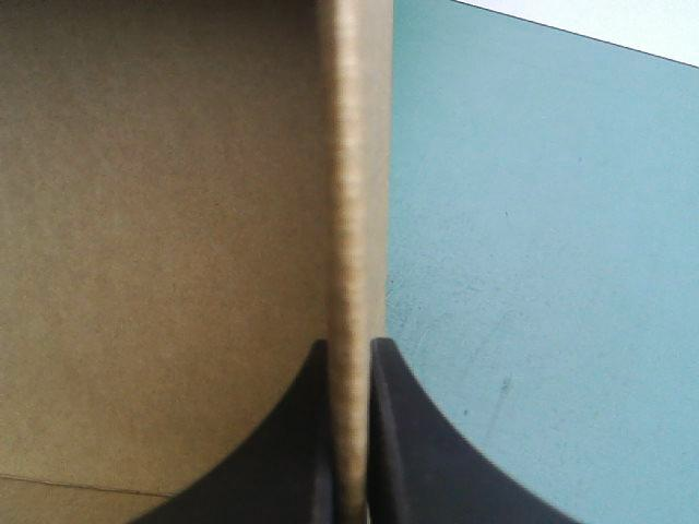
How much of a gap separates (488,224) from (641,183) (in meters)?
0.142

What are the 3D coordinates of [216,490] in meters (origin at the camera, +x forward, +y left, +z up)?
(0.065, 0.016, -0.030)

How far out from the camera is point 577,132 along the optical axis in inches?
19.63

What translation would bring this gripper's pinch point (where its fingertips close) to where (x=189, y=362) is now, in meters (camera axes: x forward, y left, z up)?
(0.060, 0.055, -0.010)

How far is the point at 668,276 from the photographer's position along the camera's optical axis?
0.449 m

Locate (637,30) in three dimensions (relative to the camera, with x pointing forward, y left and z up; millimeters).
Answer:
(554, -294, 210)

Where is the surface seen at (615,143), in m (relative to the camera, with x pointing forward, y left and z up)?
(0.494, -0.243, 0.085)

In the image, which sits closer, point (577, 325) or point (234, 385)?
point (234, 385)

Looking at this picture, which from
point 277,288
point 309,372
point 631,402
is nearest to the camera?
point 309,372

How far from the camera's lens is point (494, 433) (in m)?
0.406

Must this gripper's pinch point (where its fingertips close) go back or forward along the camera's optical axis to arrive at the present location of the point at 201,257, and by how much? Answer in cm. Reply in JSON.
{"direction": "forward", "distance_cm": 5.2}

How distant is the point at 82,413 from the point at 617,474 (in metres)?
0.370

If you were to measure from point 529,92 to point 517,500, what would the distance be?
505mm

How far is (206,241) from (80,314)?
52mm

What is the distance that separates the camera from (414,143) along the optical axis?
1.635ft

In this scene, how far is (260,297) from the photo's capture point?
175 mm

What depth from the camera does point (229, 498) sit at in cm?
6.3

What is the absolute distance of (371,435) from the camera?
0.096 m

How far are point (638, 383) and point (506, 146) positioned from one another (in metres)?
0.224

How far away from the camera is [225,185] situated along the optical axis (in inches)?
6.62

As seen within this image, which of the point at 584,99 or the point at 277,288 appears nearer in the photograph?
the point at 277,288

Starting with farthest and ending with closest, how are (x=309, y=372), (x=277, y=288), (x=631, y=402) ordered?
(x=631, y=402) > (x=277, y=288) > (x=309, y=372)

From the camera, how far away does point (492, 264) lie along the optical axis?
1.490 feet

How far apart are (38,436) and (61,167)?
99 mm

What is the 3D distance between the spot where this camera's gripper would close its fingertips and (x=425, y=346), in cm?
31.9

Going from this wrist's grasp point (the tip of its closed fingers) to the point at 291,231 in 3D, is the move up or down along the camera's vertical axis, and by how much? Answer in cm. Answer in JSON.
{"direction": "up", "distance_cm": 3.4}

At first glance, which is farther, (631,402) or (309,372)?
(631,402)
